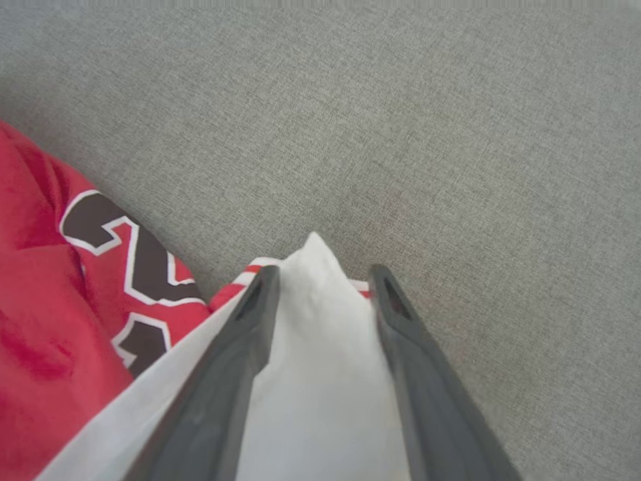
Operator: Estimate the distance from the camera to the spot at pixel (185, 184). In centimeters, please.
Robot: 15.7 centimetres
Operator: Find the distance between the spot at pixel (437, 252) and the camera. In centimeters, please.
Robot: 14.9 centimetres
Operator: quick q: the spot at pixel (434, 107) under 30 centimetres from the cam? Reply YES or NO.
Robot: YES
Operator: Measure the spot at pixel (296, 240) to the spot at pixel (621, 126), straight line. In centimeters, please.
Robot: 18.1 centimetres
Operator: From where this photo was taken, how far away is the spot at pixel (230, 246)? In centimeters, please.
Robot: 15.2 centimetres
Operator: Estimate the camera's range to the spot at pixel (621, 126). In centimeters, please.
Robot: 16.1 centimetres
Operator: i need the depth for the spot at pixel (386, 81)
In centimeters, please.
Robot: 16.4 centimetres
